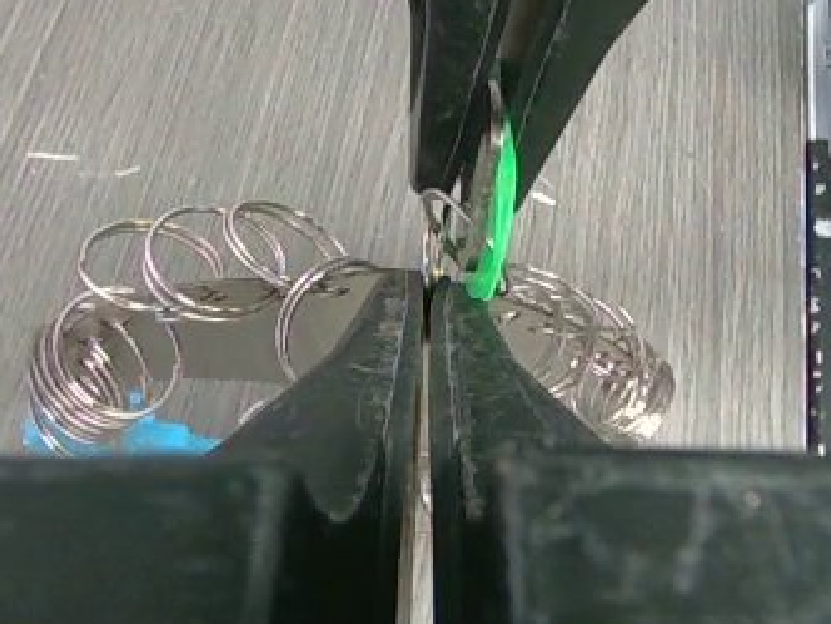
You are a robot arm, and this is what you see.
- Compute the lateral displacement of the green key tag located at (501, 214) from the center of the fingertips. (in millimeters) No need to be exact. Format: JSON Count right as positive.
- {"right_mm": 11}
